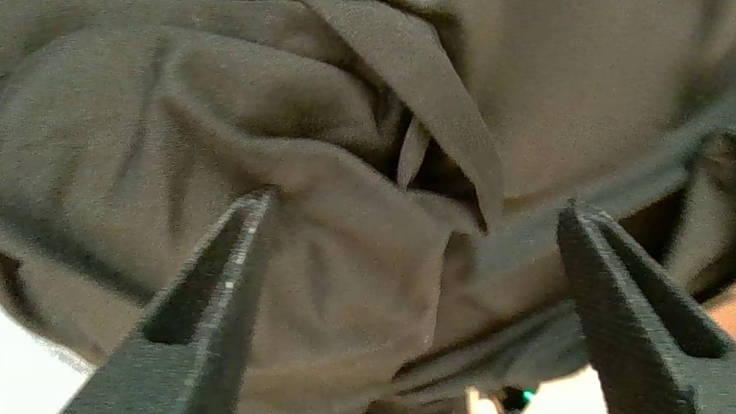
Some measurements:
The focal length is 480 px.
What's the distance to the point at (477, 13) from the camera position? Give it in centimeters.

Approximately 13 centimeters.

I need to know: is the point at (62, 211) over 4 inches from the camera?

yes

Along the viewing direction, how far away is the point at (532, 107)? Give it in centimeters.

Somewhere near 15 centimeters.

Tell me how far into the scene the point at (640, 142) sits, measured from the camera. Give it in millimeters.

Somewhere near 161 millimeters.

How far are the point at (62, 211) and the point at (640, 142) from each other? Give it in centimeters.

Around 18 centimeters, point to point.

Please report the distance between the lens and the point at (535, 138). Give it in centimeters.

16 centimeters from the camera.

